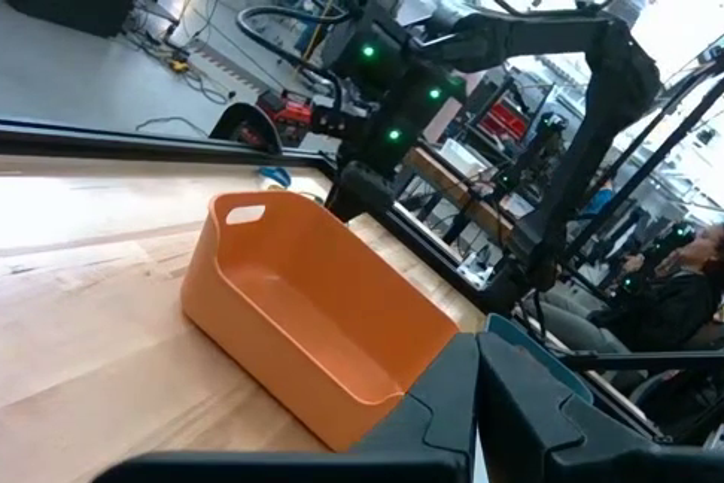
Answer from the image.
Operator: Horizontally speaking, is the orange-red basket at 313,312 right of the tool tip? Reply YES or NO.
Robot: NO
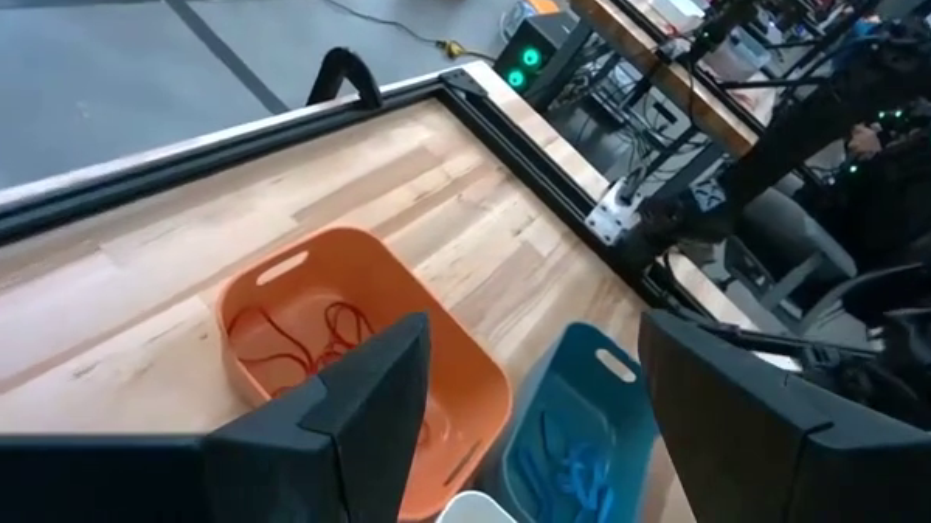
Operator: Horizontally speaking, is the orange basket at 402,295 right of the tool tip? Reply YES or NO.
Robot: NO
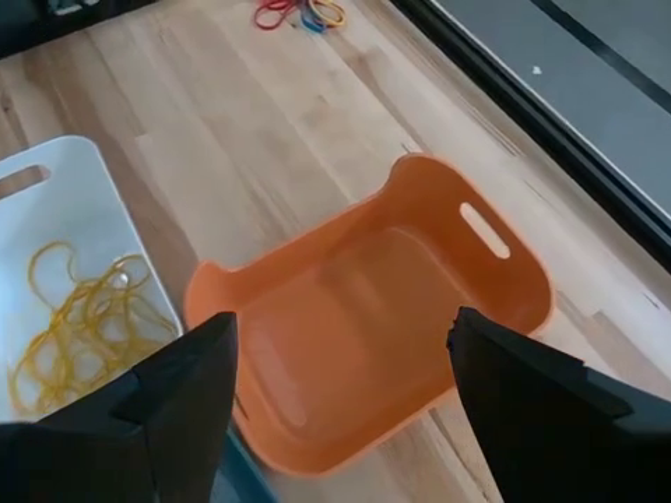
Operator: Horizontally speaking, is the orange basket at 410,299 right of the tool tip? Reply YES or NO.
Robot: YES
